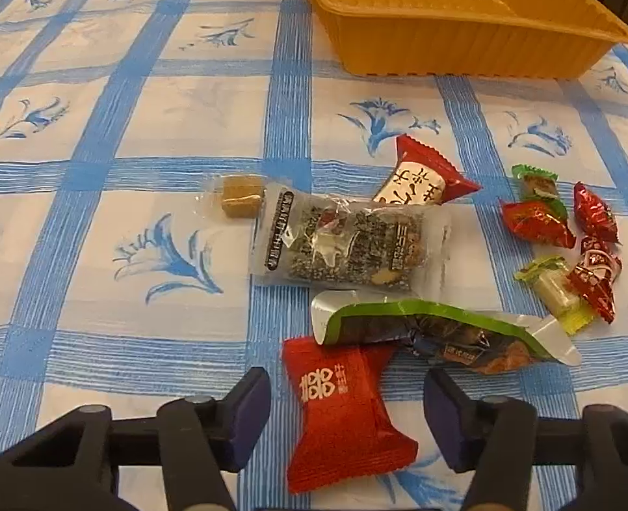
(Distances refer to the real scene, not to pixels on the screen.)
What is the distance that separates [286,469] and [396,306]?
0.076m

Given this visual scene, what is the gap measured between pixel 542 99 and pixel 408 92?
0.114m

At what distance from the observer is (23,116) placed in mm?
294

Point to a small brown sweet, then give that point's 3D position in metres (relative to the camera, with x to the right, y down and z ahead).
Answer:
(238, 196), at (-0.038, -0.030, 0.243)

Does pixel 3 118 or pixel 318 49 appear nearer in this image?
pixel 3 118

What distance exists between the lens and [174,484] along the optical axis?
0.068 metres

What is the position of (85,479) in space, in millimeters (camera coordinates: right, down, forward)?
(-37, 35, 66)

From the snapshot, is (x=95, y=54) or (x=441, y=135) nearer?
(x=441, y=135)

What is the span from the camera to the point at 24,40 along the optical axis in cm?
36.4

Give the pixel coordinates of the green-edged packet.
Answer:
(439,332)

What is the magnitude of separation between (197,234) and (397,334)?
0.115m

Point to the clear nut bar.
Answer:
(349, 242)

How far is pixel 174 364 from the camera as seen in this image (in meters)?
0.197

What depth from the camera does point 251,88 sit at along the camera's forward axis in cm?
31.4

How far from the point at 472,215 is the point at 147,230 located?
0.173 metres

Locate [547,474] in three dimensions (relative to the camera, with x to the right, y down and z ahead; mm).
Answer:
(98, 93, 173)

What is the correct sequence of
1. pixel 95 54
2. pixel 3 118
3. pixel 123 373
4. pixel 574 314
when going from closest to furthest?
pixel 123 373, pixel 574 314, pixel 3 118, pixel 95 54

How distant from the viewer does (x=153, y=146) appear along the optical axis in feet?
0.907

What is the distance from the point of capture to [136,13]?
38.5 cm

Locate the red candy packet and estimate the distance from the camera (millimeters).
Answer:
(344,414), 162 millimeters

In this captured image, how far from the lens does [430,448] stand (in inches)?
7.12
